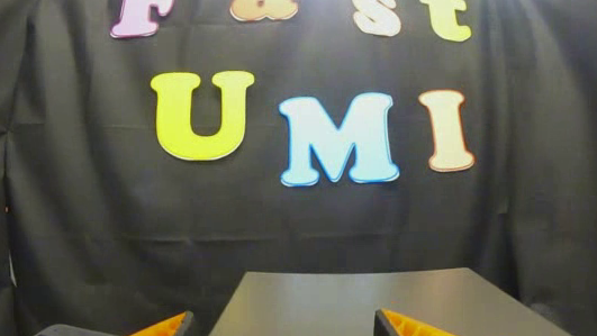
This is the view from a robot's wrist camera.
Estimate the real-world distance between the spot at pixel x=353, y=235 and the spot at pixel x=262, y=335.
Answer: approx 797 millimetres
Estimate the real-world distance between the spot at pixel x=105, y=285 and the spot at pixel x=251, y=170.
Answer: approx 636 millimetres
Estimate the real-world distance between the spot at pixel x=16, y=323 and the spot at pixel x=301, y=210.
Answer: approx 1064 millimetres
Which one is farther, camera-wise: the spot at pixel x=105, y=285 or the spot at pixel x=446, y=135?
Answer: I'd go with the spot at pixel x=446, y=135.
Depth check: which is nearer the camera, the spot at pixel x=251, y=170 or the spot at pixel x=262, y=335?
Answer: The spot at pixel x=262, y=335, I think.
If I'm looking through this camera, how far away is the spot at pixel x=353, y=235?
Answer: Roughly 1120 millimetres from the viewpoint.
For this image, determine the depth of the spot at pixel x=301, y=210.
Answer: I'd estimate 1127 millimetres.
